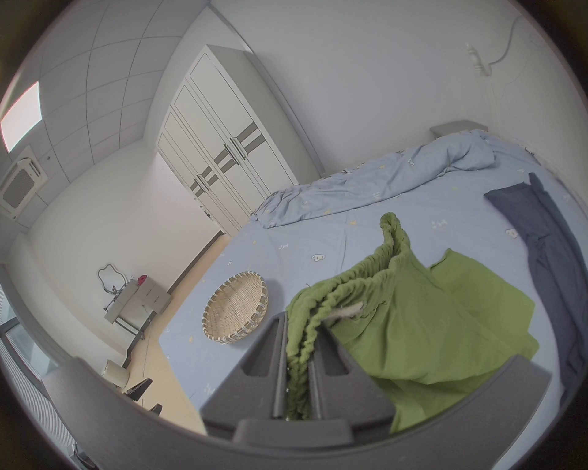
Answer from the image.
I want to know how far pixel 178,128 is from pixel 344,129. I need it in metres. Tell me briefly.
Roughly 1.75 metres.
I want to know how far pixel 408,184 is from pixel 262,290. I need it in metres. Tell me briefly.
Roughly 0.68 metres.
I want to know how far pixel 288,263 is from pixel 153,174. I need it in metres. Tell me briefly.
Roughly 3.62 metres.
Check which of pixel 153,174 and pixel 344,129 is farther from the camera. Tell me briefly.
Pixel 153,174 sits farther back.
